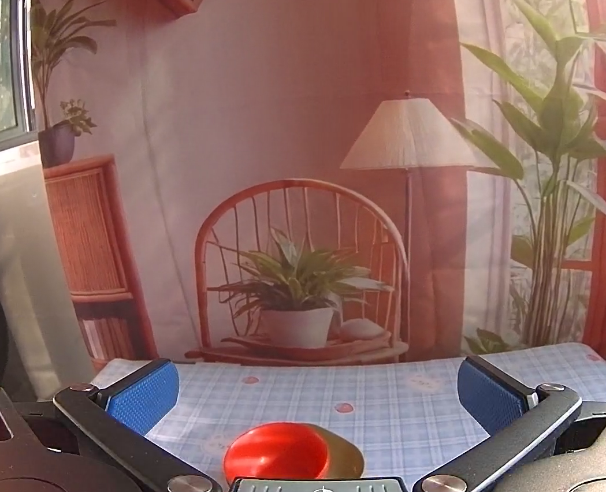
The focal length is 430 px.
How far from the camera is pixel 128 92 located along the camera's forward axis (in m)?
0.744

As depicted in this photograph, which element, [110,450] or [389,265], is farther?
[389,265]

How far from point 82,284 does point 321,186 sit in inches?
22.38

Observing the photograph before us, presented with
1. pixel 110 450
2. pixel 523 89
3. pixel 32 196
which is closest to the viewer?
pixel 110 450

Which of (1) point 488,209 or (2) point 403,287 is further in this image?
(2) point 403,287

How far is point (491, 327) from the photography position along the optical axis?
32.31 inches

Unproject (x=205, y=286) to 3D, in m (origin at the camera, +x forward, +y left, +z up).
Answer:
(0.850, 0.195, -0.081)

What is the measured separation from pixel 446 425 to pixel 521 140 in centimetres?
51.0

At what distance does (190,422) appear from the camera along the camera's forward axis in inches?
24.38

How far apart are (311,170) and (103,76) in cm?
45.4

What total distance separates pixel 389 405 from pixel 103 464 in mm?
622

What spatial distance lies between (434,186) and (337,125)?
8.05 inches

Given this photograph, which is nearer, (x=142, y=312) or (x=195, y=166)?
(x=195, y=166)

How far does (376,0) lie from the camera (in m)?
0.652

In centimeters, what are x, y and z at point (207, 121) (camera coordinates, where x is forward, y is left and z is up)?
(74.9, 17.4, 22.5)

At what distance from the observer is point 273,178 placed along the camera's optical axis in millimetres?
767

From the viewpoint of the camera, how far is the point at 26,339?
1.424 m

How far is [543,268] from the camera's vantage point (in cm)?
76.4

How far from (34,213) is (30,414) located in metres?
1.473

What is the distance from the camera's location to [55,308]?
1361 millimetres

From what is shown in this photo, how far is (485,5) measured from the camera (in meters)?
0.631

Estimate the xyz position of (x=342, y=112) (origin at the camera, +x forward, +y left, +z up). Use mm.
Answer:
(719, -67, 229)

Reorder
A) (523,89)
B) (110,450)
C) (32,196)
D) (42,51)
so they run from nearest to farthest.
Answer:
(110,450)
(523,89)
(42,51)
(32,196)
